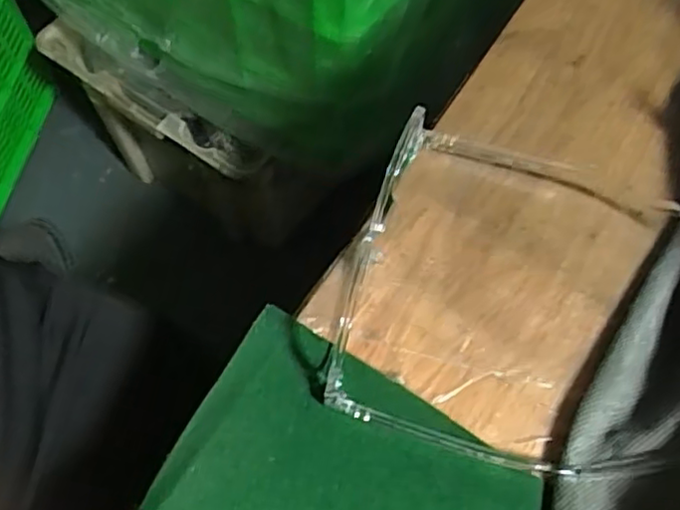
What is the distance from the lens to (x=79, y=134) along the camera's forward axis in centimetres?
113.9

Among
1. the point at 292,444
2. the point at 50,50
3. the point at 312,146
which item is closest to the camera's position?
the point at 292,444

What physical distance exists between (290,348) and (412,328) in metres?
0.058

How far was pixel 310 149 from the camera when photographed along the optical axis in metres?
0.803

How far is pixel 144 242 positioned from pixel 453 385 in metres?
0.964

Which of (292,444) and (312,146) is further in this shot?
(312,146)

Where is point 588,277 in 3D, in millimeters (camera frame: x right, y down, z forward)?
(121, 11, 329)

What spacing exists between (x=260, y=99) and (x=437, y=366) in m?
0.539

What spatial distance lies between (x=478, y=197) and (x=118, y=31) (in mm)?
680

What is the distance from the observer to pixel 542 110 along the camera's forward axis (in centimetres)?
37.0

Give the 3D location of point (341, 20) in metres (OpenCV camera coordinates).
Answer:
(0.002, -0.221, 0.635)

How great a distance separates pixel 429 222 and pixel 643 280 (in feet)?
0.344

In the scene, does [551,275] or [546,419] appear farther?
[551,275]

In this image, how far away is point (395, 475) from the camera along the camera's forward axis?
28.2 centimetres

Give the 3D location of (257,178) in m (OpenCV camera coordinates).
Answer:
(-0.108, -0.099, 0.874)

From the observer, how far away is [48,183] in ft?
3.815

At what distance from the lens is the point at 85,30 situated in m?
0.853

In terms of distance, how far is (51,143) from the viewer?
1.151 m

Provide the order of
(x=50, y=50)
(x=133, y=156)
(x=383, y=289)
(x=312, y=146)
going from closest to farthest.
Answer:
(x=383, y=289)
(x=312, y=146)
(x=50, y=50)
(x=133, y=156)

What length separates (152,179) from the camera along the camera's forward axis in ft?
3.622

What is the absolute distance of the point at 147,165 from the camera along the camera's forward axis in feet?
3.518

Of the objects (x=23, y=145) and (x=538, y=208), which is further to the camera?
(x=23, y=145)

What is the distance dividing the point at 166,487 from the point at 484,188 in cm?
21.0
